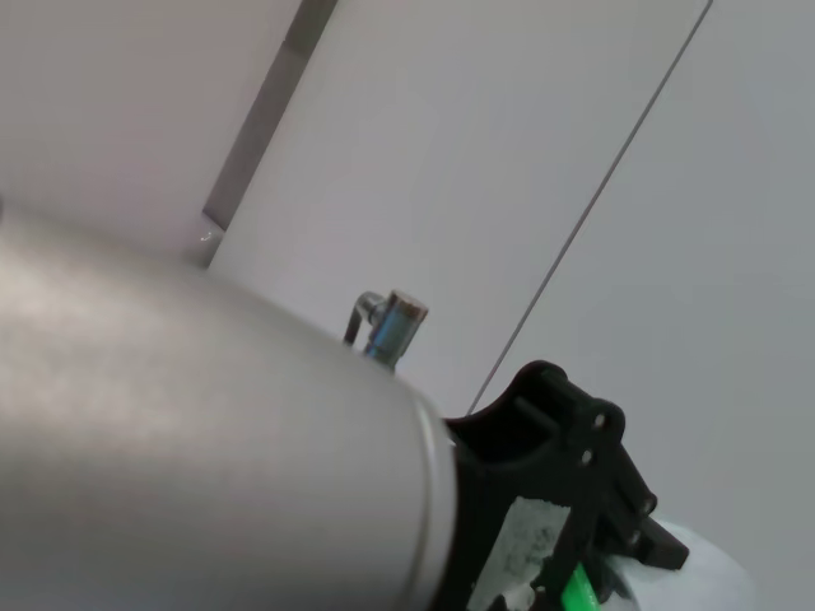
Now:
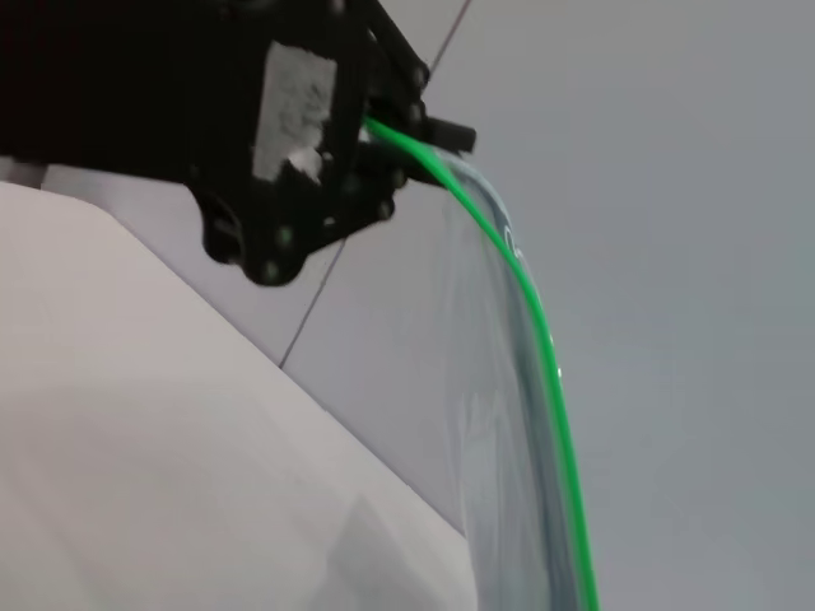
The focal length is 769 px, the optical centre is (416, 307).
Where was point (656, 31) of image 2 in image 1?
[798, 219]
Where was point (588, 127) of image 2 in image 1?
[726, 308]
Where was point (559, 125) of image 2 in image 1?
[694, 302]
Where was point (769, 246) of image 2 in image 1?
out of view
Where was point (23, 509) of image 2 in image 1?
out of view
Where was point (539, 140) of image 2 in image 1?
[673, 315]
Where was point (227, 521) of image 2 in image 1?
out of view
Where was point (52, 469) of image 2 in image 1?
out of view
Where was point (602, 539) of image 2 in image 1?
out of view
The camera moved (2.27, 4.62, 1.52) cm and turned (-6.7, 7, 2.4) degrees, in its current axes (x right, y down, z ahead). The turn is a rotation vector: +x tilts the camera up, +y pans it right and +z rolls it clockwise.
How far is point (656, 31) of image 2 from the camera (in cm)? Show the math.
Same point in image 1: (798, 219)
Lens distortion: small
With the camera's turn undone = (798, 219) rotated by (6.7, -7, -2.4) degrees = (688, 119)
Parallax in y = 119 − 31 = 88 px
Pixels from centre = 119 − 307 = -188 px
Depth = (focal length × move down − pixels from centre × move ahead) / parallax = (769 × 4.62 − (-188) × 1.52) / 88 = (3552.78 − (-285.76)) / 88 = 3838.54 / 88 = 43.6 cm
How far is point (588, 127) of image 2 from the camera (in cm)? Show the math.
Same point in image 1: (726, 308)
Lens distortion: small
With the camera's turn undone = (726, 308) rotated by (6.7, -7, -2.4) degrees = (621, 209)
Parallax in y = 209 − 127 = 82 px
Pixels from centre = 209 − 307 = -98 px
Depth = (focal length × move down − pixels from centre × move ahead) / parallax = (769 × 4.62 − (-98) × 1.52) / 82 = (3552.78 − (-148.96)) / 82 = 3701.74 / 82 = 45.1 cm
